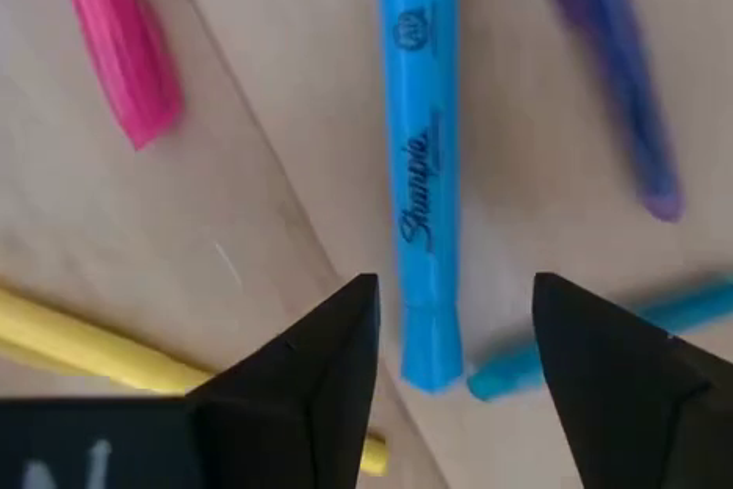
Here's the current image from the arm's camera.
From the camera, which is not to the left of the other, the blue marker at pixel column 429, row 325 or the yellow marker at pixel column 14, row 326?

The blue marker.

Which side of the yellow marker at pixel column 14, row 326 needs a block so the blue marker at pixel column 429, row 325 can't slide sideways into it, right or left, from the camera's view?

Right.

